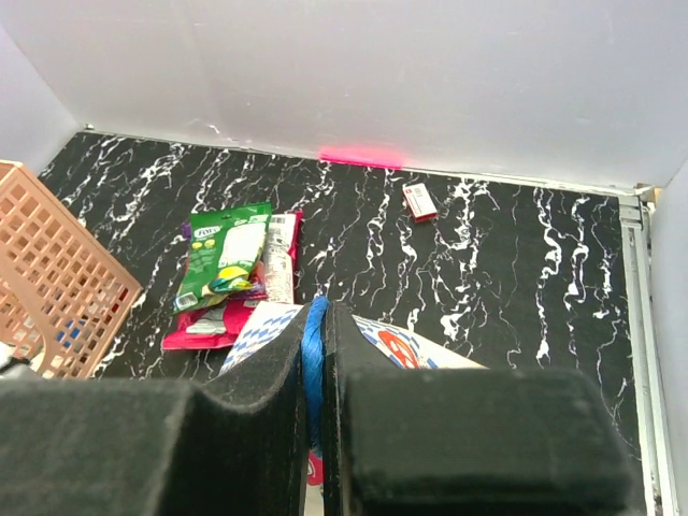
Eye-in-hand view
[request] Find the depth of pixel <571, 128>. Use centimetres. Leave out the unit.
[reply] 64.9
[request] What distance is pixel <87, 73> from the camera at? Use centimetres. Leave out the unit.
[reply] 82.4
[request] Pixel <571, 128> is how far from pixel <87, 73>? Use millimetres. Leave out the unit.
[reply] 891
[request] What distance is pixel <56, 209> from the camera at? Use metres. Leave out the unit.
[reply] 0.506
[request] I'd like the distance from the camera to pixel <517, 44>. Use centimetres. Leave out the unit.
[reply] 57.4
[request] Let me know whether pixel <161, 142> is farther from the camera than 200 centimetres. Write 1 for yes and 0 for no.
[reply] 0
